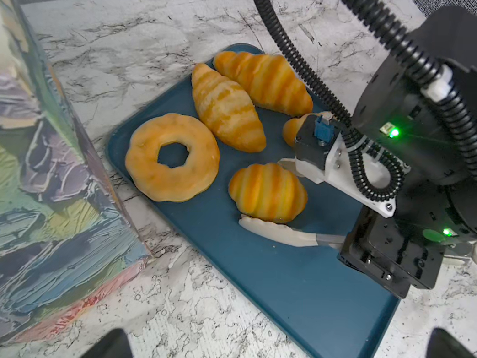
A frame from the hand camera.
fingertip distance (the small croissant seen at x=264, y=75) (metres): 0.357
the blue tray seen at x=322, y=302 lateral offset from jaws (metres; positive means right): 0.055
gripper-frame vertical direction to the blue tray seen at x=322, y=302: down
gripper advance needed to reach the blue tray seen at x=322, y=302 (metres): 0.185
